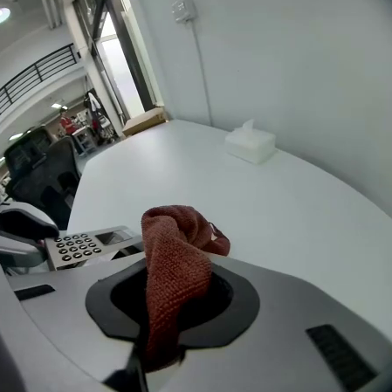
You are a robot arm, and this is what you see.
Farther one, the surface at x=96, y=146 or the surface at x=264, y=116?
surface at x=96, y=146
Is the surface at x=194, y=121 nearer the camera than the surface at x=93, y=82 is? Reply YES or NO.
YES.
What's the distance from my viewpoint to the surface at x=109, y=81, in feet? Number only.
6.3
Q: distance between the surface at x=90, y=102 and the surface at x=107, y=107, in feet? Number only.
1.7
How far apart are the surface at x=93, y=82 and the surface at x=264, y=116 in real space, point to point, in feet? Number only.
14.3
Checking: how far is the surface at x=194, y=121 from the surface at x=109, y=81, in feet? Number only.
10.2
